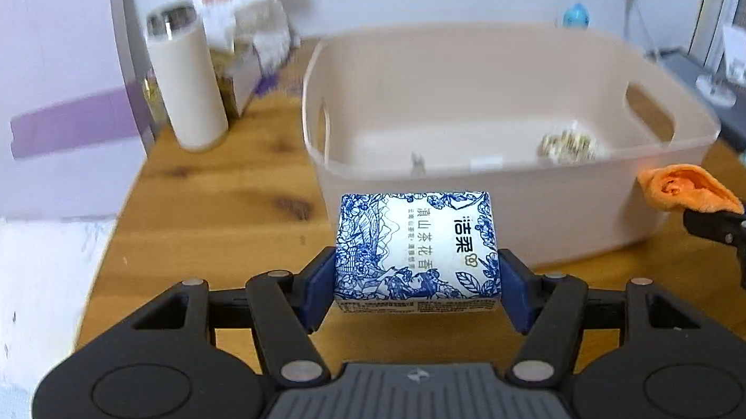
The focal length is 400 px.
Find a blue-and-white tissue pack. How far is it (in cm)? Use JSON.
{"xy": [416, 248], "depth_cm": 14.3}
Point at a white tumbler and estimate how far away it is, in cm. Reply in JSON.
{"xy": [186, 76], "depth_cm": 33.6}
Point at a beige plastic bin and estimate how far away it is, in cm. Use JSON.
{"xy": [524, 208], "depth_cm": 21.3}
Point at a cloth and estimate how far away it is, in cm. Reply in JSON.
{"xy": [688, 190], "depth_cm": 18.6}
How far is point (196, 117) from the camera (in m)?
0.367
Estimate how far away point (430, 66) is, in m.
0.365
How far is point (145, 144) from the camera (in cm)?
56.0
